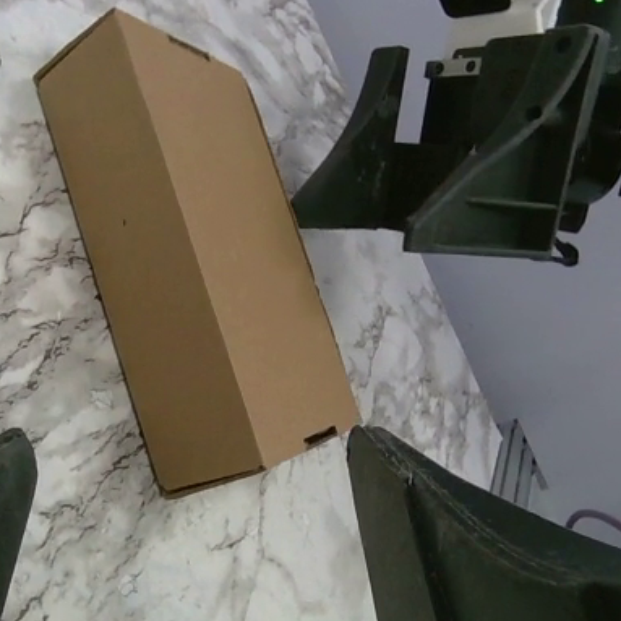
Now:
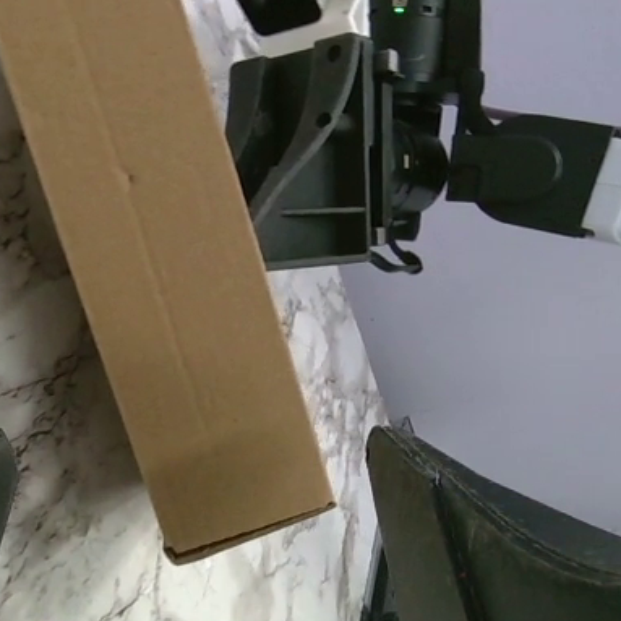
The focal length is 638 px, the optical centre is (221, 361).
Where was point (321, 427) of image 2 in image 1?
[417, 421]
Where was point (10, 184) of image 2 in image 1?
hidden
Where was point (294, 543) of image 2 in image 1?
hidden
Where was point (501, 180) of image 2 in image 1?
moved
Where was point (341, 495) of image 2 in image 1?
hidden
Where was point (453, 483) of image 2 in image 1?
on the gripper
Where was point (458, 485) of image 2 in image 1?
on the gripper
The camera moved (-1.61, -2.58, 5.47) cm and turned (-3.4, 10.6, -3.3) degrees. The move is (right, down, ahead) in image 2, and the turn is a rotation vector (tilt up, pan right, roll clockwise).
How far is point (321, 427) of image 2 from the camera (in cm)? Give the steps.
Same point in image 1: (417, 421)
Lens distortion: small
Corrected for the turn = (417, 421) rotated by (3.4, -10.6, 3.3) degrees = (290, 389)
Shift in y = 389 - 427 = -38 px
Pixels from centre = 389 - 361 = 28 px
Depth = (focal length × move down - pixels from centre × move ahead) / shift = (638 × (-2.58) - 28 × 5.47) / (-38) = (-1646.04 - 153.16) / (-38) = -1799.2 / (-38) = 47.3 cm
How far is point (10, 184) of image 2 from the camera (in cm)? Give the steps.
Same point in image 1: hidden, so can't triangulate
Depth by eye ≈ 22.1 cm
